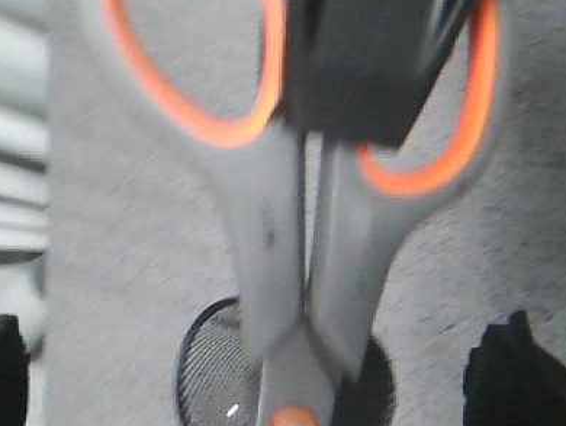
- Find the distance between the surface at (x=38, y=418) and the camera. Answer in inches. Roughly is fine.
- 25 in
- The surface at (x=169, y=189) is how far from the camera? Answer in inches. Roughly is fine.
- 23 in
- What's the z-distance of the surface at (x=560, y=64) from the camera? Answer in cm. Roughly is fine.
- 40 cm
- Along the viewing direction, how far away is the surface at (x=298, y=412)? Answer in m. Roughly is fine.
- 0.14 m
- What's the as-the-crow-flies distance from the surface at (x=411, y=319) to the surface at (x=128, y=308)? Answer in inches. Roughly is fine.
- 10 in
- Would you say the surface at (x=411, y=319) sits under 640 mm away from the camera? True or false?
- true
